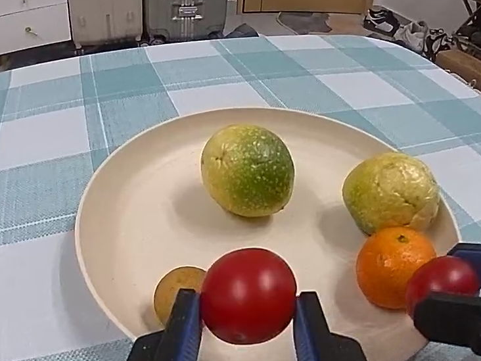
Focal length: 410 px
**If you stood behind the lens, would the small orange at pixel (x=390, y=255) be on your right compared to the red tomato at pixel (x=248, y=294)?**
Yes

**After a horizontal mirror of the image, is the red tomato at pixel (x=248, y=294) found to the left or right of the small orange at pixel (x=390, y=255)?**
Right

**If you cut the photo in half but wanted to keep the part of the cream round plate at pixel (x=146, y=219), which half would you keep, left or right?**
Left

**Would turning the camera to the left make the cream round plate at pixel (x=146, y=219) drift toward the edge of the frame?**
No

